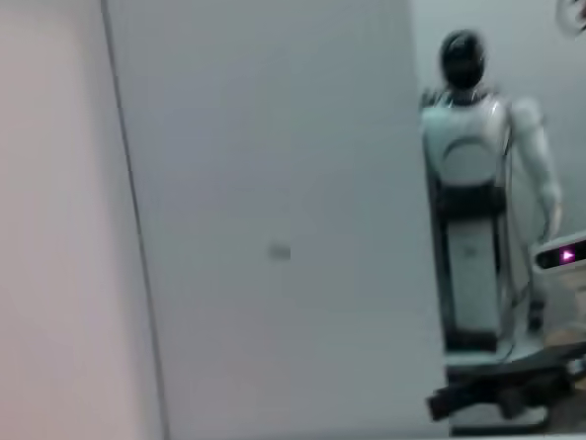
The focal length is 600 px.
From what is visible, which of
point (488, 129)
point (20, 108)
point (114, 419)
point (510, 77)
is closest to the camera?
point (20, 108)

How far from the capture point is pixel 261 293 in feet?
2.791

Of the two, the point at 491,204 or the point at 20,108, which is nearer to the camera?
the point at 20,108

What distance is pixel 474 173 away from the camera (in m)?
2.328

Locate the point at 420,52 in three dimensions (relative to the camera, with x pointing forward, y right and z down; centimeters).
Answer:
(268.4, 56.2, -73.9)

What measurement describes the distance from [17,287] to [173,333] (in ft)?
0.947

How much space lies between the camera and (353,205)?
2.678 ft

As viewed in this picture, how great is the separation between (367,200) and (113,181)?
34.9cm

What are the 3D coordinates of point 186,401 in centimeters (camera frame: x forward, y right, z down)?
(88.4, -15.6, 26.7)

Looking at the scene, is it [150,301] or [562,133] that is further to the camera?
[562,133]

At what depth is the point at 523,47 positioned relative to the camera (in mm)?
2619

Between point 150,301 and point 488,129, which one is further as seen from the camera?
point 488,129

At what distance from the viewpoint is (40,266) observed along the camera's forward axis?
66.8 centimetres

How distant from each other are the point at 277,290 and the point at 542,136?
1.747 m

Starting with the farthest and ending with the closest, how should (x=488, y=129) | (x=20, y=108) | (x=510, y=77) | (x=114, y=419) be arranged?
(x=510, y=77), (x=488, y=129), (x=114, y=419), (x=20, y=108)

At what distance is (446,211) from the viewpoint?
2.446 metres

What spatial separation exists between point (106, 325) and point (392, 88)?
0.482 meters

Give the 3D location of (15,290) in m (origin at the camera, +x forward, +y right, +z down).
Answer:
(0.627, -0.289, 0.073)

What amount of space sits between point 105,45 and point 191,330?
42.3cm

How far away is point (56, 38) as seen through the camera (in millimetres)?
746

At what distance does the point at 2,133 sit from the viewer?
0.636 meters

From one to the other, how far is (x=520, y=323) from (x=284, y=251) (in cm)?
188.5

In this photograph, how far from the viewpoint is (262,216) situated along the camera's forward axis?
0.840 m
